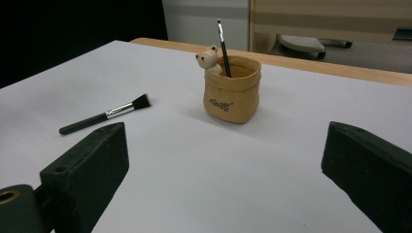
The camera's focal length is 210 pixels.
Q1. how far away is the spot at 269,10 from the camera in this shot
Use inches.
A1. Approx. 54.1 in

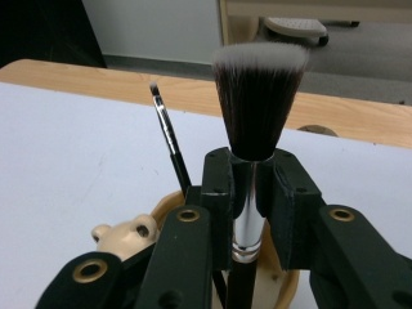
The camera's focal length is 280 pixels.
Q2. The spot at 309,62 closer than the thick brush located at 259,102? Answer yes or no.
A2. No

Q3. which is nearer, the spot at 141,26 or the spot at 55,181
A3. The spot at 55,181

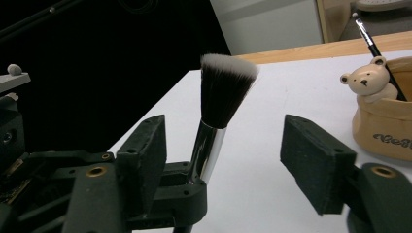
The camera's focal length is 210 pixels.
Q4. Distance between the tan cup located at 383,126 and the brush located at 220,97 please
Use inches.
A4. Approx. 7.2 in

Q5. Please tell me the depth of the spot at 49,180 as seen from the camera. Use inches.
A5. Approx. 4.8 in

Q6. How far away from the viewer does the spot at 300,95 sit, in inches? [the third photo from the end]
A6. Approx. 13.8 in

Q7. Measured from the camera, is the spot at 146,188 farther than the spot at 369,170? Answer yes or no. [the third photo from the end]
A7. Yes

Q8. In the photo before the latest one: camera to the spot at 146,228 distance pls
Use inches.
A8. Approx. 3.5 in

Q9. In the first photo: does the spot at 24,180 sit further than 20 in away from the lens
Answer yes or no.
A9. No

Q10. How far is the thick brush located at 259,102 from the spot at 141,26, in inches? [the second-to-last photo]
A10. Approx. 62.9 in

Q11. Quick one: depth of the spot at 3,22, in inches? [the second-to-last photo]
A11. Approx. 48.0 in

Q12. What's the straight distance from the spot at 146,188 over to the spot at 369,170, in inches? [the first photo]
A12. Approx. 8.6 in

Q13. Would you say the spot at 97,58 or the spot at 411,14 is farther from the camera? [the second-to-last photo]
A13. The spot at 97,58

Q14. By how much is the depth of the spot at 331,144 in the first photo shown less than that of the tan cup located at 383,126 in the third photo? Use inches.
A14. 4.0 in

